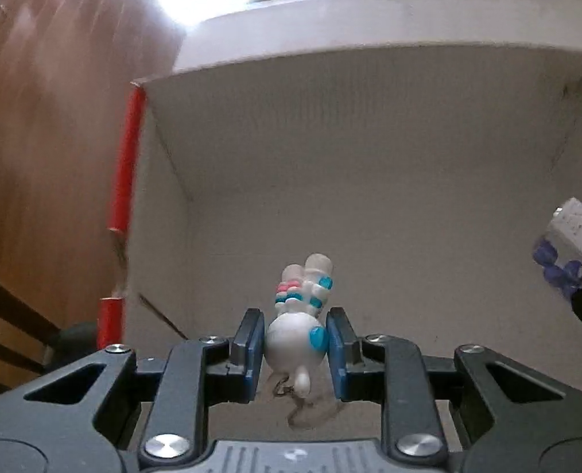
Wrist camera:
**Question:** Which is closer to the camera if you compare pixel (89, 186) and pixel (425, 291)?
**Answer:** Pixel (425, 291)

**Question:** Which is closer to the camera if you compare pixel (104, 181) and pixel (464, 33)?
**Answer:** Pixel (464, 33)

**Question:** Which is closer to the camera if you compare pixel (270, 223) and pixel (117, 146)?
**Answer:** Pixel (270, 223)

